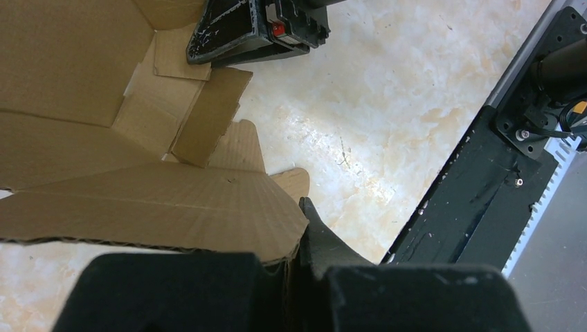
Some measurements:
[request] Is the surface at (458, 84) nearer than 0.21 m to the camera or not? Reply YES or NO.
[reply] NO
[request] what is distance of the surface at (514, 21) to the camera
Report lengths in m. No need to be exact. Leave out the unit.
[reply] 0.36
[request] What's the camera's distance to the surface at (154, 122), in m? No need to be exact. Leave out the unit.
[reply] 0.25
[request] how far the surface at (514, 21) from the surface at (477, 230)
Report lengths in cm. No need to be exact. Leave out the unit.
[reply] 26
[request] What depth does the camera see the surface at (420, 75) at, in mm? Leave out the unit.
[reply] 321
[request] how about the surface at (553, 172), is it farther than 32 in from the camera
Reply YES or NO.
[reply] NO
